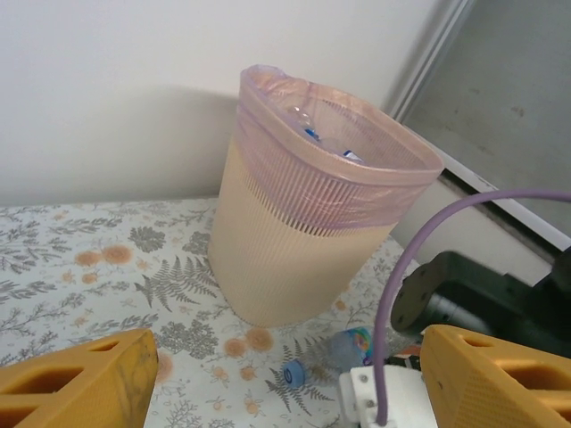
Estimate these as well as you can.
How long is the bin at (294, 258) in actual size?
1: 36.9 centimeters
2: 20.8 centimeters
1: 36.9 centimeters

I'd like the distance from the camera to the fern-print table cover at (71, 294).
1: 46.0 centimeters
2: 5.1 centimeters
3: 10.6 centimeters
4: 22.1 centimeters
1: 46.0 centimeters

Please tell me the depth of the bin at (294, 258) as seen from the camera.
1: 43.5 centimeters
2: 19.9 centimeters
1: 43.5 centimeters

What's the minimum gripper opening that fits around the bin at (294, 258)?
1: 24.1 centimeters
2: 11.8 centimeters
1: 24.1 centimeters

